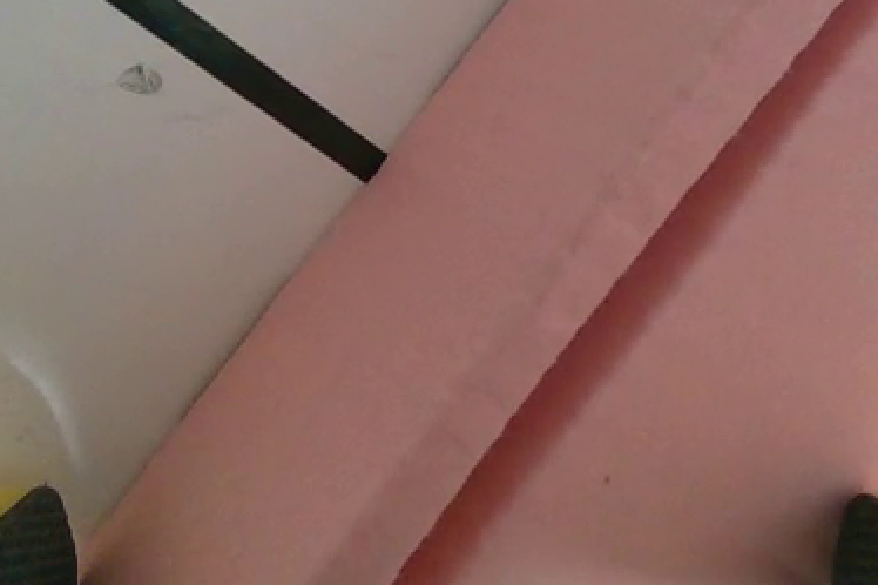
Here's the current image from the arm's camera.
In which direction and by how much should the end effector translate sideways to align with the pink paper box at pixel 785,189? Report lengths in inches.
Right 1.1 in.
